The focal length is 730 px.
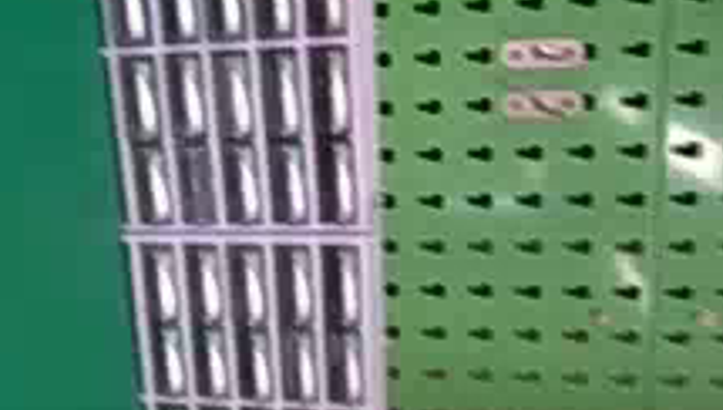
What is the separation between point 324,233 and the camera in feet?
2.081

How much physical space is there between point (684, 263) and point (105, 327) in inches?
22.40

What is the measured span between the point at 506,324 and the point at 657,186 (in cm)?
21.1

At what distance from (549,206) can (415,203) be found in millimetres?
137

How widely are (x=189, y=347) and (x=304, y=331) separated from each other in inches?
4.37

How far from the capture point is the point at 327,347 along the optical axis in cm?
66.5

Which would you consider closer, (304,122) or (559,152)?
(304,122)

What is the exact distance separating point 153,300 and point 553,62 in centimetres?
45.1

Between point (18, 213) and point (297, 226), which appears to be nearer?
point (18, 213)

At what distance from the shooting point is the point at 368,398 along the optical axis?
67.7cm

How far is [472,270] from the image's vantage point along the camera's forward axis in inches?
31.14

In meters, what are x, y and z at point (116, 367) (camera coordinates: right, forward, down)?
(-0.223, 0.648, 0.147)

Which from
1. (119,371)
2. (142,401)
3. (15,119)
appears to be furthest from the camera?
(142,401)

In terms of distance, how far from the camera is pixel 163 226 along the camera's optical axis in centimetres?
65.5

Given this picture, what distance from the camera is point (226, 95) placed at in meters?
0.616

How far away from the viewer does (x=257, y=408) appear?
69.7 cm

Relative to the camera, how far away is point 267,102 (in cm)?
61.3

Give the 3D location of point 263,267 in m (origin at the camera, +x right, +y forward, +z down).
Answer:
(-0.089, 0.651, 0.055)

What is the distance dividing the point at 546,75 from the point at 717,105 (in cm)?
16.3

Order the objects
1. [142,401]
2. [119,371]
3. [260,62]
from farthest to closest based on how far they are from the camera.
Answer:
[142,401] → [119,371] → [260,62]

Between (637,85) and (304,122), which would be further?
(637,85)

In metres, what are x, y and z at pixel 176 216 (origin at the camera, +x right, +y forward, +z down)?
(-0.168, 0.650, 0.010)

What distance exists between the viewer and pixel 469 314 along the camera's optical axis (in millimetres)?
805
